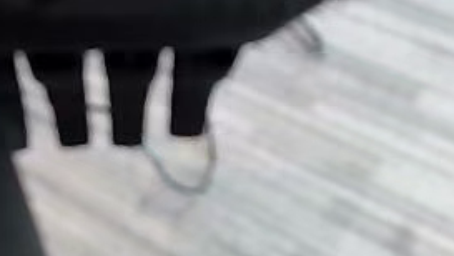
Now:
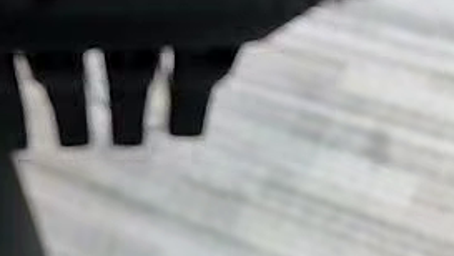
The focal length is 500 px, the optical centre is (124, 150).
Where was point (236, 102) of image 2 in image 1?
[275, 178]
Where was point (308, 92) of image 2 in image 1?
[344, 178]
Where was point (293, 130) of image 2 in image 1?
[325, 211]
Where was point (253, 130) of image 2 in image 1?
[287, 204]
